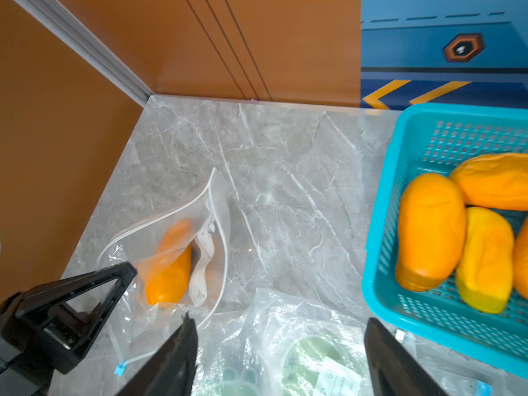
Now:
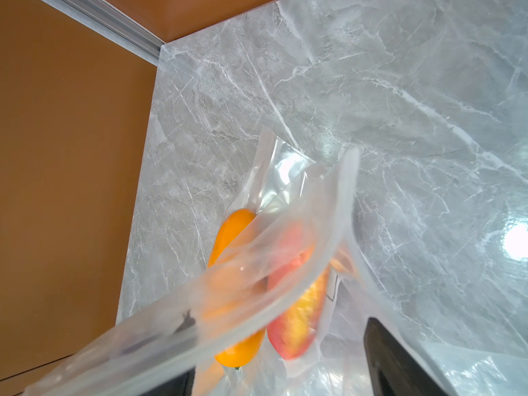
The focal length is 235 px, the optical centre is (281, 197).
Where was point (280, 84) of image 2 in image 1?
[231, 150]
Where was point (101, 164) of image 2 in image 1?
[76, 169]
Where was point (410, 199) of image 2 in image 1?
[286, 227]
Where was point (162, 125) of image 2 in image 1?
[138, 151]
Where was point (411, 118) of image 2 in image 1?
[293, 188]
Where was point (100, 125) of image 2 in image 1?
[85, 139]
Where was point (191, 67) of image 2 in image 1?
[173, 119]
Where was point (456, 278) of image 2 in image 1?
[298, 268]
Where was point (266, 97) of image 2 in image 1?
[222, 155]
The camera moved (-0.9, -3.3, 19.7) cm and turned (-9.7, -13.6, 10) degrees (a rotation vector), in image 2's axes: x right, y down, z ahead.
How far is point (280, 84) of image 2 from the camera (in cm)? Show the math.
In image 1: (231, 150)
Lens distortion: small, but non-square pixels can throw off triangulation
Depth by eye ≈ 31.4 cm
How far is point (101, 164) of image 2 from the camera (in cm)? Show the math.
In image 1: (76, 169)
Lens distortion: small
With the camera's turn undone = (76, 169) rotated by (9.7, 13.6, -10) degrees = (151, 162)
Disparity in x = 151 − 101 = 50 px
Pixels from centre = 151 − 281 = -130 px
Depth = (focal length × move right − pixels from centre × move ahead) / disparity = (235 × (-0.9) − (-130) × 19.7) / 50 = (-211.5 − (-2561)) / 50 = 2349.5 / 50 = 47.0 cm
